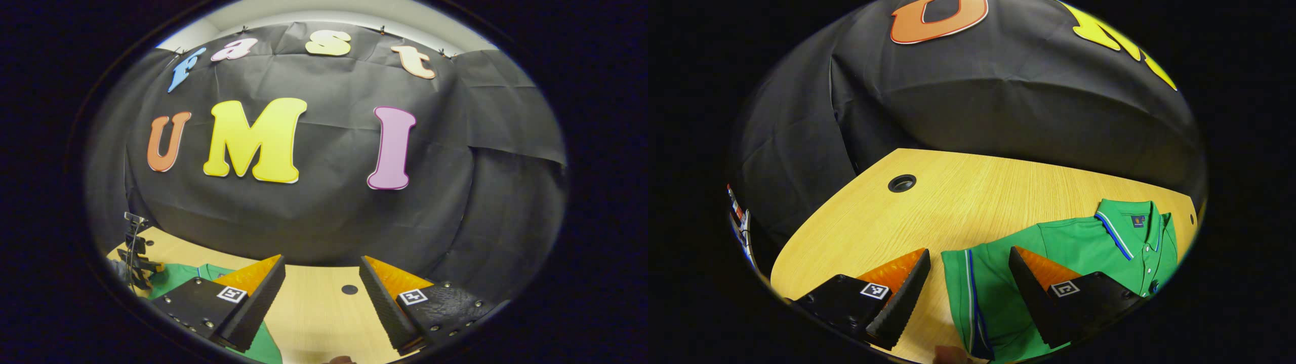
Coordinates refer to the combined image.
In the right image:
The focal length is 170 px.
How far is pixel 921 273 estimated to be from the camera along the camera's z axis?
10.8 centimetres

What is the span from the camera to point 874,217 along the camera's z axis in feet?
0.622

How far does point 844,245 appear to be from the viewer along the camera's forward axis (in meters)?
0.146

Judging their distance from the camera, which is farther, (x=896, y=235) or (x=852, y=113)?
(x=852, y=113)

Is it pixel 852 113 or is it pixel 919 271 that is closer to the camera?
pixel 919 271

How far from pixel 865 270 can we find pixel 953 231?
0.375 ft

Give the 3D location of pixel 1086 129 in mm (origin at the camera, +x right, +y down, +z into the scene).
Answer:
(208, -114, 221)

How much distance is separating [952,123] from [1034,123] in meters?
0.166

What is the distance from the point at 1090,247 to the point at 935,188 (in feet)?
0.735

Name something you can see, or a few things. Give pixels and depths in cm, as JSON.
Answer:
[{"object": "table", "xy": [962, 203], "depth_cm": 20.8}]

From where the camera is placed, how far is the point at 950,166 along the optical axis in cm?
29.0

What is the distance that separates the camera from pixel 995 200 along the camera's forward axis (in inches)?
8.23

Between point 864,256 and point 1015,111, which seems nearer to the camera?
point 864,256

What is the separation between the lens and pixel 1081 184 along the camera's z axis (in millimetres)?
220

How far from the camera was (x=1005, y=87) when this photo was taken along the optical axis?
0.228 m

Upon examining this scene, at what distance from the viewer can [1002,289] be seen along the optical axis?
11.1cm

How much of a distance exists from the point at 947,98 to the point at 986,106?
8.0 cm

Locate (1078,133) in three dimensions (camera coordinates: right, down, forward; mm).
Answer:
(195, -107, 234)
